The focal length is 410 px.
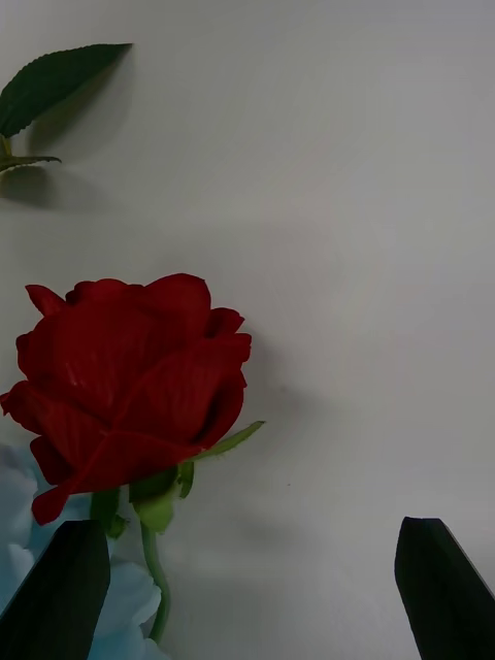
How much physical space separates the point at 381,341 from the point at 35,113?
181 millimetres

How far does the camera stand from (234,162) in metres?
0.181

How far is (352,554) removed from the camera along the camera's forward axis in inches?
5.89

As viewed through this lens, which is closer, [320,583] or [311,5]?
[320,583]

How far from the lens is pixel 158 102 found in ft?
0.633

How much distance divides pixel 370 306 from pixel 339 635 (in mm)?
123

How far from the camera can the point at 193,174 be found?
18.4cm

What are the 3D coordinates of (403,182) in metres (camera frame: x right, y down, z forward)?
(0.066, -0.061, 0.165)

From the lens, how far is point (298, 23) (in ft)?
0.604

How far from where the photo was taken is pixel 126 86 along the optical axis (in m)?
0.198

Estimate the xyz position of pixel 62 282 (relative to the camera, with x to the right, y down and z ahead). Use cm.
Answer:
(-8.4, -2.3, 18.9)

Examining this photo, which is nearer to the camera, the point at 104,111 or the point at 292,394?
the point at 292,394

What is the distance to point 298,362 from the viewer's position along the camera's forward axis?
0.536 feet

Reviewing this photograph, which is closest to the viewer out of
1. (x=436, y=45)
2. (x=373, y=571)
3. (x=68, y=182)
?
(x=373, y=571)

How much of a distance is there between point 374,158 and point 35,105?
6.02 inches

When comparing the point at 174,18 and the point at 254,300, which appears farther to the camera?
the point at 174,18

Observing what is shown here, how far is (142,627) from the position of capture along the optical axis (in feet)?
0.528

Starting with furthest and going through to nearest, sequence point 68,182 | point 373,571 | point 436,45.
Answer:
point 68,182 → point 436,45 → point 373,571

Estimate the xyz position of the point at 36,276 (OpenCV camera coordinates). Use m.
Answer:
(-0.098, -0.026, 0.193)

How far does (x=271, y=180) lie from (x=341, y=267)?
0.163 feet

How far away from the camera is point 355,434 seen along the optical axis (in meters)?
0.155

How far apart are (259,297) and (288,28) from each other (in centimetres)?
12.7

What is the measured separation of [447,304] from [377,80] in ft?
0.333
